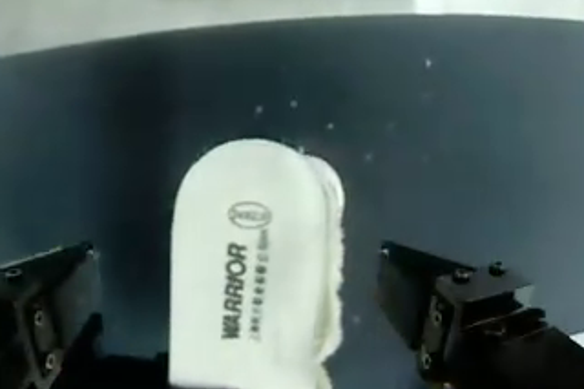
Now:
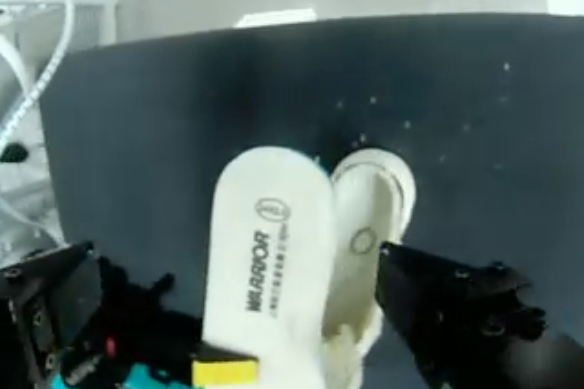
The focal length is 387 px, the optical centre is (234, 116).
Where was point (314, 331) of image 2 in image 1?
[306, 351]
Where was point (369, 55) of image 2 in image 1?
[289, 58]
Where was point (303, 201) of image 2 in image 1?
[287, 201]
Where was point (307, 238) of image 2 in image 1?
[292, 244]
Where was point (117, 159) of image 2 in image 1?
[7, 187]
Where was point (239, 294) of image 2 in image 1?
[213, 321]
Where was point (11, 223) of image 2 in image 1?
out of view
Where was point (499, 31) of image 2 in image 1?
[420, 31]
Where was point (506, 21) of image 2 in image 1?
[427, 20]
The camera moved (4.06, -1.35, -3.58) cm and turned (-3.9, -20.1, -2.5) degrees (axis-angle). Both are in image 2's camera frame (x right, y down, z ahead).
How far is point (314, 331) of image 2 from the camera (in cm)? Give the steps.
In image 1: (306, 351)
Lens distortion: too large to triangulate
Depth ≈ 18.4 cm
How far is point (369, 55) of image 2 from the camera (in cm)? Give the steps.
In image 1: (289, 58)
Lens distortion: too large to triangulate
Depth ≈ 32.3 cm
